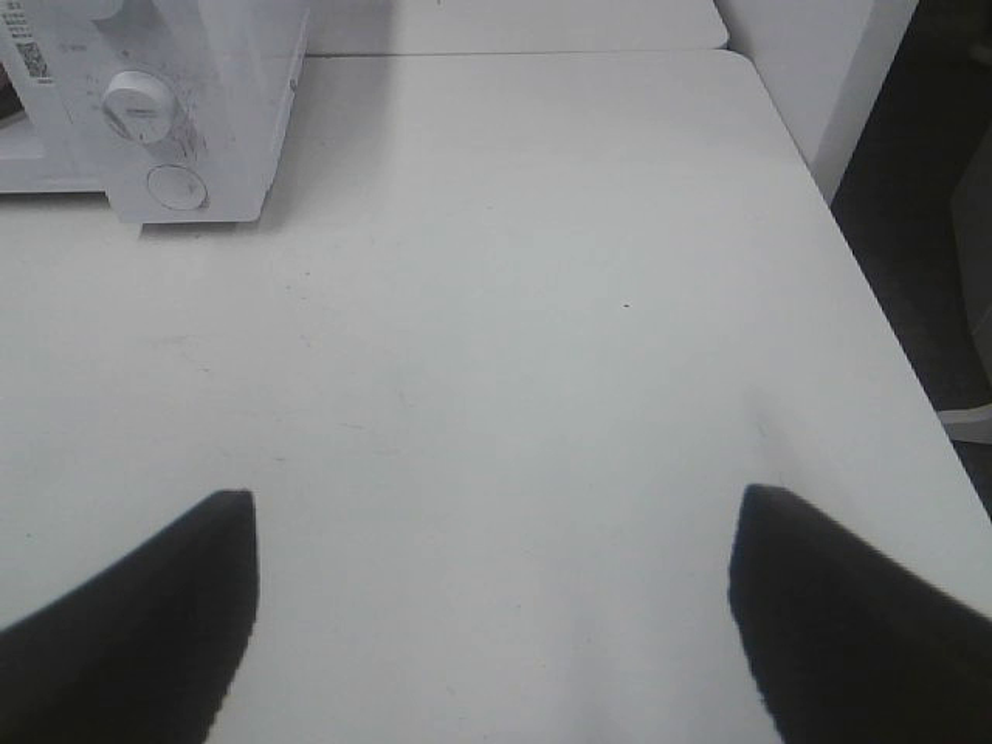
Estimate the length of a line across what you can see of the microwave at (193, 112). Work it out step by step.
True size ≈ 18.1 cm
Endpoints: (25, 112), (290, 112)
Size in the image = 290 - 25 = 265 px
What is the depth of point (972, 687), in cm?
6.8
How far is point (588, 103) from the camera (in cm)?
65.3
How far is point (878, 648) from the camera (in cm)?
8.3
